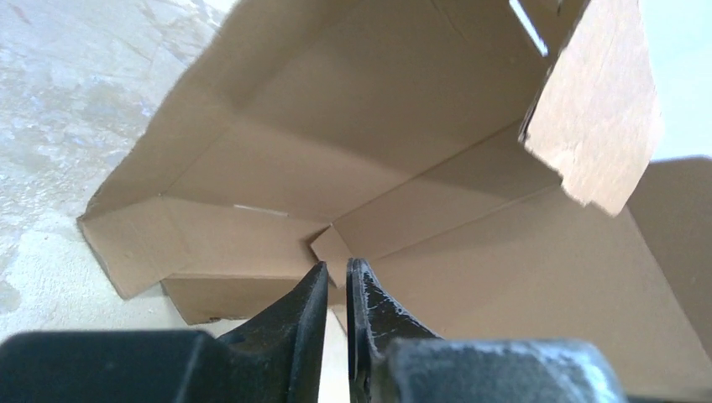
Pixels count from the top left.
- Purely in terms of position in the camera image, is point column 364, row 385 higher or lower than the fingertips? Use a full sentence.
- In the camera image, point column 364, row 385 appears lower than the fingertips.
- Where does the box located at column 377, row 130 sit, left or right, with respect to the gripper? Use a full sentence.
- To reach the box located at column 377, row 130, the hand has to go right.
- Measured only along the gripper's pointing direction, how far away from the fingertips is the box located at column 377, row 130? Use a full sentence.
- Only counting the approach direction, the box located at column 377, row 130 is forward of the fingertip plane by 0.130 metres.
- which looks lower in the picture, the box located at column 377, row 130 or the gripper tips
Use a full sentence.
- In the picture, the gripper tips appear lower than the box located at column 377, row 130.
